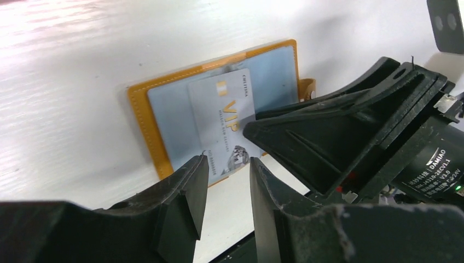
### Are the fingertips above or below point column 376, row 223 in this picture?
above

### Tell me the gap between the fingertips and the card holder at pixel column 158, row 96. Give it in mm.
around 69 millimetres

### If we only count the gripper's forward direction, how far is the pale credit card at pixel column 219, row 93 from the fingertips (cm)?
around 6.6 centimetres

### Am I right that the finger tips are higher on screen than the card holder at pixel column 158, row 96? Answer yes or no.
no

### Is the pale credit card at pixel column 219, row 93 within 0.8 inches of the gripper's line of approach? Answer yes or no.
yes

